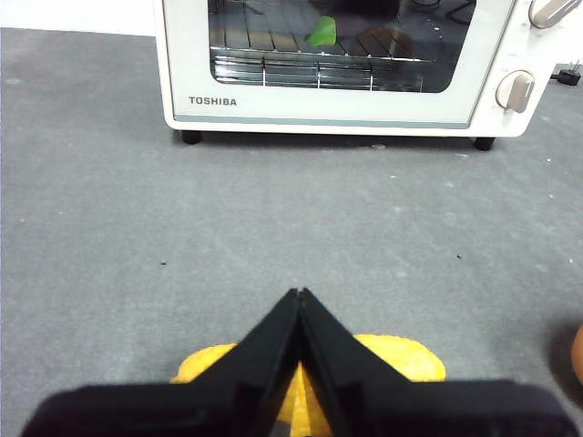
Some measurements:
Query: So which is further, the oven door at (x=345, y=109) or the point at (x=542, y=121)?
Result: Farther: the point at (x=542, y=121)
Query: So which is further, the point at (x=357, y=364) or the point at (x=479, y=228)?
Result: Farther: the point at (x=479, y=228)
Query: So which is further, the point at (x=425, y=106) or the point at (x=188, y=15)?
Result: Farther: the point at (x=425, y=106)
